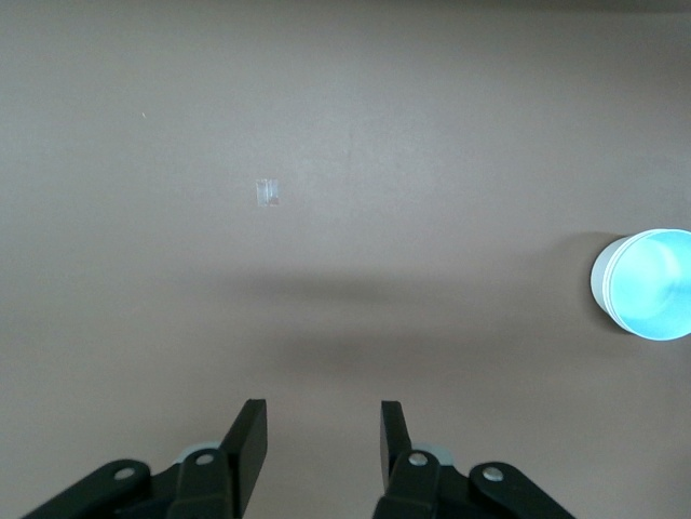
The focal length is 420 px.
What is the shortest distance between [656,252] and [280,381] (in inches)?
18.17

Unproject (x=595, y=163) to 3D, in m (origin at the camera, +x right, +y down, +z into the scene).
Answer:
(0.283, -0.115, 0.476)

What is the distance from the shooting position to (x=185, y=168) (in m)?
0.471

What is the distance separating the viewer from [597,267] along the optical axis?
0.475 meters

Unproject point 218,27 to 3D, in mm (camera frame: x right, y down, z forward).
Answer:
(-143, -259, 455)

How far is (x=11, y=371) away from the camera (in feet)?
1.617

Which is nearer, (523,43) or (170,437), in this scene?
(523,43)

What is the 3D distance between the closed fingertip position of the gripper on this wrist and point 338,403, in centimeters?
35.4

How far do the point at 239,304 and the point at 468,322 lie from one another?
0.884ft

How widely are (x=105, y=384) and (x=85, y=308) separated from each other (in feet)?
0.307

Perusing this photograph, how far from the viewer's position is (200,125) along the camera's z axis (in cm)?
46.6

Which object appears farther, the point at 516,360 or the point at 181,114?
the point at 516,360

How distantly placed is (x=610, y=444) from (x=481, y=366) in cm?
19.5

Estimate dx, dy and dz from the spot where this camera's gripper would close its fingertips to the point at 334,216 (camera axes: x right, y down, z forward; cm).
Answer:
(-0.6, -11.6, 31.5)

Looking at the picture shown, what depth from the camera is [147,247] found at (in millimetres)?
479

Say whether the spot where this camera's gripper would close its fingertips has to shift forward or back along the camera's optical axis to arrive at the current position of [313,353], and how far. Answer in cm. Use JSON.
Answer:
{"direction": "forward", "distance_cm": 33.1}

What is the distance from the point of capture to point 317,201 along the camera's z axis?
477mm

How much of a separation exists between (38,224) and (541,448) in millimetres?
653

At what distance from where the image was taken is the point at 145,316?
0.488 m

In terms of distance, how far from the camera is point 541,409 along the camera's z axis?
50.6 cm

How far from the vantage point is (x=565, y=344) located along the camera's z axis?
0.498 metres

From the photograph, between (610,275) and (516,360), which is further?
(516,360)

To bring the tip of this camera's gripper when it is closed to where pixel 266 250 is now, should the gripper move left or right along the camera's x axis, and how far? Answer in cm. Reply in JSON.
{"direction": "left", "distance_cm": 8.5}

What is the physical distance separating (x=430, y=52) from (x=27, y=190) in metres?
0.479

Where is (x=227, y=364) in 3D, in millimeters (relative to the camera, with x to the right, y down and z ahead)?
(-144, 119, 496)
